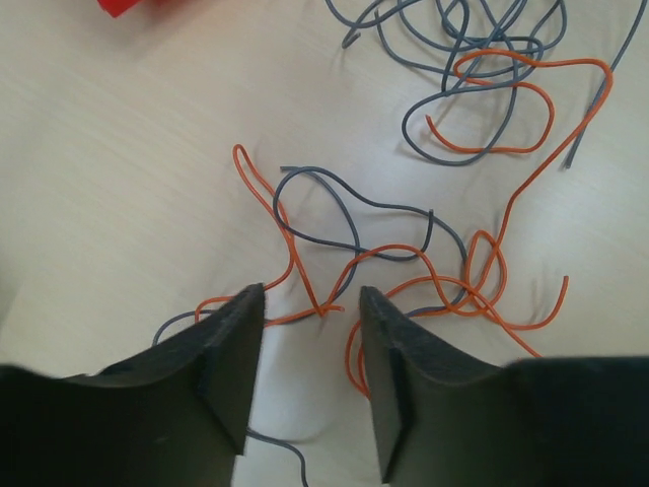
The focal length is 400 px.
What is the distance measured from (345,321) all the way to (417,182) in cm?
7.2

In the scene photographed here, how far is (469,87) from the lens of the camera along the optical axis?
18.2 centimetres

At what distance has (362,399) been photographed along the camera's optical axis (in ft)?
0.323

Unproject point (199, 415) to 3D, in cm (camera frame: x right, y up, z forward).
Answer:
(-2.1, -2.7, 6.3)

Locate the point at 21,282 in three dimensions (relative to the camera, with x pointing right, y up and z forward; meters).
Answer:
(-0.153, -0.017, 0.197)

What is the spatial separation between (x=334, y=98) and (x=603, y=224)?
0.136 meters

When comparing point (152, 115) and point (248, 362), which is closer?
point (248, 362)

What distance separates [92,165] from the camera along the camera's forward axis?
7.78 inches

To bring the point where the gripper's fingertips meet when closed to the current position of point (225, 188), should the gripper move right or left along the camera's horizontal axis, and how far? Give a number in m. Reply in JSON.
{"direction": "left", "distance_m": 0.043}

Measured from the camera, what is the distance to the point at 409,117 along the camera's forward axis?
18.6 cm

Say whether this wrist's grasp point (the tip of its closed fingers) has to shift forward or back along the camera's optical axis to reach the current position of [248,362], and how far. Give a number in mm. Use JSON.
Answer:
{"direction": "back", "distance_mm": 47}

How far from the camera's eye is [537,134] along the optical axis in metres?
0.181

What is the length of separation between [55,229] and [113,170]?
4.2 cm

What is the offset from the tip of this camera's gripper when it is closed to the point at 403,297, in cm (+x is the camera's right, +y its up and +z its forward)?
(4.0, -0.6, 3.2)

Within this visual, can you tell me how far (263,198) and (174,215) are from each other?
0.044 metres

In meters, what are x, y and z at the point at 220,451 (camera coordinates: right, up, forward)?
(-0.021, -0.040, 0.077)

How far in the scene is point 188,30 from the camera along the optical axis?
0.198 meters

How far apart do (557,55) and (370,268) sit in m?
0.131

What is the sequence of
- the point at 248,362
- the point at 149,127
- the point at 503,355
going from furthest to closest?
the point at 149,127 → the point at 503,355 → the point at 248,362

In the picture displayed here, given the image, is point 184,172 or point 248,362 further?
point 184,172

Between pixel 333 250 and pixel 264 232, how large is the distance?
34mm

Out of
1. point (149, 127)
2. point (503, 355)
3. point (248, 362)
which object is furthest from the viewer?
point (149, 127)

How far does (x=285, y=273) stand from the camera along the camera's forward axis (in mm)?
184

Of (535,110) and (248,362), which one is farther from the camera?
(535,110)

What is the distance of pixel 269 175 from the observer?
190mm

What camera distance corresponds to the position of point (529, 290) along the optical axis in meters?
0.177

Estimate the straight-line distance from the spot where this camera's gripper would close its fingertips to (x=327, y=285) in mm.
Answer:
36
